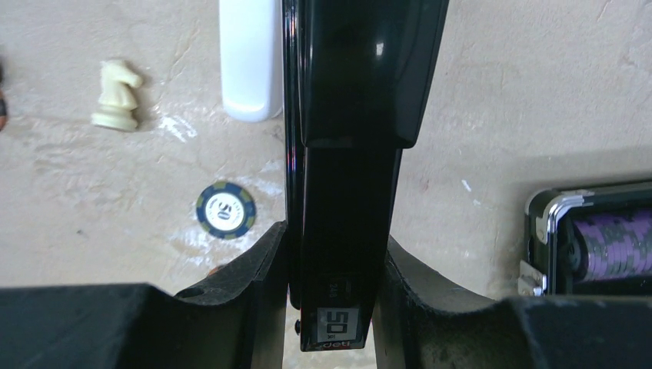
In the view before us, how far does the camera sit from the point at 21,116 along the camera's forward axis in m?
0.215

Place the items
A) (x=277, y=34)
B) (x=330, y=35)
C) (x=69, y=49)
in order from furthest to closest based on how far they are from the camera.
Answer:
1. (x=69, y=49)
2. (x=277, y=34)
3. (x=330, y=35)

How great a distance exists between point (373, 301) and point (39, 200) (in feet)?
0.809

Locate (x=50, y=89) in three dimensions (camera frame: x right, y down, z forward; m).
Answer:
(-0.180, -0.064, 0.211)

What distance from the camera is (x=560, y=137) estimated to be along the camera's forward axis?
0.689 ft

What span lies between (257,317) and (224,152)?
0.161 metres

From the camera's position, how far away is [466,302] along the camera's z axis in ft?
0.223

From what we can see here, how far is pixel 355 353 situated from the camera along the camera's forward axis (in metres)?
0.250

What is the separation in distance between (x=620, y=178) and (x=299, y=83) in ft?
0.780

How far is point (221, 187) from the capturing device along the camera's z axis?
8.69 inches

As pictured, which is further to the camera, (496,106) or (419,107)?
(496,106)

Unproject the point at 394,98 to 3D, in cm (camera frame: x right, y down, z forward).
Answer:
(1.5, -2.2, 8.1)

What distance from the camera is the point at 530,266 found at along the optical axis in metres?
0.207

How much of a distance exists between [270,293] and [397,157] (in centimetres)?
5.1

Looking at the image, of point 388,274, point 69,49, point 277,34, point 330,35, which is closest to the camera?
point 330,35

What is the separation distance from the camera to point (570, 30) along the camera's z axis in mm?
196

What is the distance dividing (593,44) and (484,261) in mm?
150

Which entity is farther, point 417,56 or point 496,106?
point 496,106

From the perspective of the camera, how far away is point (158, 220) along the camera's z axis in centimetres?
22.9

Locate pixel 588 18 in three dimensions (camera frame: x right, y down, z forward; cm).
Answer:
(15.1, -10.0, 19.4)

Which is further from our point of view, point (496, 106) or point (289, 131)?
point (496, 106)

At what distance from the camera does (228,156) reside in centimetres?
21.8

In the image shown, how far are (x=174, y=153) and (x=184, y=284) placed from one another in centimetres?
9.5
